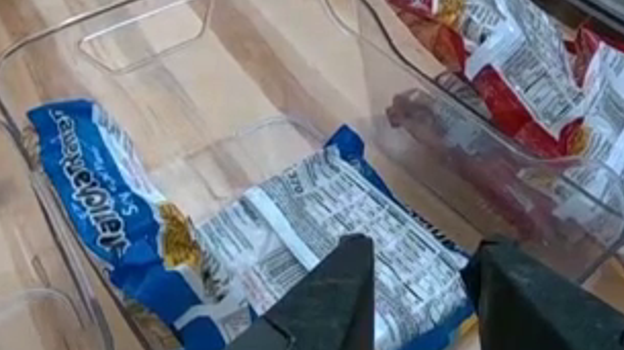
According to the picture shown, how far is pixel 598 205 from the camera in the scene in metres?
0.28

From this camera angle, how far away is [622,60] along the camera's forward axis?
0.34 meters

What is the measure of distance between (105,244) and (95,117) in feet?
0.24

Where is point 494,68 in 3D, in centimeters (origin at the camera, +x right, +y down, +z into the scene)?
(7.7, -4.5, 27.0)

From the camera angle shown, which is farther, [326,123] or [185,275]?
[326,123]

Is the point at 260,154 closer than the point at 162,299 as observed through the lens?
No

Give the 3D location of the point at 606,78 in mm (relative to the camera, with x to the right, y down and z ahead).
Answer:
(153, -50, 328)

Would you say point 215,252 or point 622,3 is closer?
point 215,252

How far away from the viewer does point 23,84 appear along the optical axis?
1.556 ft

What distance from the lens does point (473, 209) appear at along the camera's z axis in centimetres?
35.8

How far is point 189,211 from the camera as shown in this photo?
1.242ft

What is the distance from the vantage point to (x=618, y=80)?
12.94 inches

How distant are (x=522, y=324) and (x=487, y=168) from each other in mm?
264

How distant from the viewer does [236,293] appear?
0.841 feet

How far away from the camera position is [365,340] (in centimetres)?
8.7

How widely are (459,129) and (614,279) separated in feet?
0.35

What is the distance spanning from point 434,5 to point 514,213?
0.12 m

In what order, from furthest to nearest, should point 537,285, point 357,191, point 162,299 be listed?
1. point 357,191
2. point 162,299
3. point 537,285

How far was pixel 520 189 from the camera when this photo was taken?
12.48 inches

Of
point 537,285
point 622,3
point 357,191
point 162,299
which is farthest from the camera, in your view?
point 622,3

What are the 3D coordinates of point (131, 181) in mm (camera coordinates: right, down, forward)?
(-67, 2, 254)

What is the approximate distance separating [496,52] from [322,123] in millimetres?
168

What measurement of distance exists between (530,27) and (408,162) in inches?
4.48
